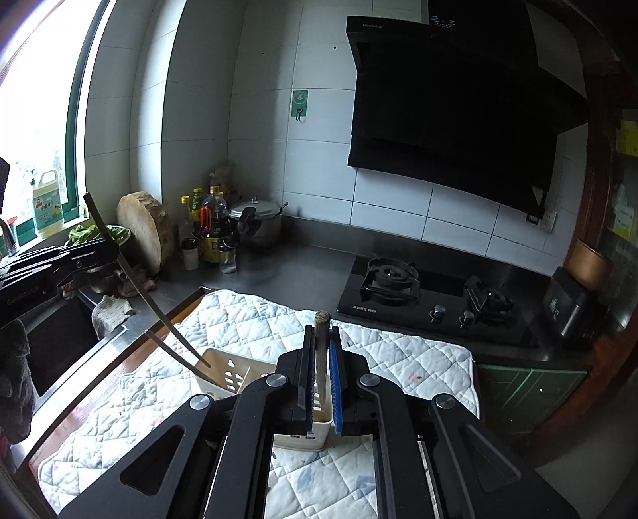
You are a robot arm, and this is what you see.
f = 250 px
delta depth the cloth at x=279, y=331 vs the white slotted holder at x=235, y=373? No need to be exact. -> 24 cm
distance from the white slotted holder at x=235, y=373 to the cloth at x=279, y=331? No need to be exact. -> 24 cm
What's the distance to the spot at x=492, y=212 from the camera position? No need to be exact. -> 84 cm
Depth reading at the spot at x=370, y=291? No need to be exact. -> 82 cm
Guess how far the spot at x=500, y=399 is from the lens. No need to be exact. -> 60 cm
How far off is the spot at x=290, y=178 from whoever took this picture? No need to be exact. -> 105 cm
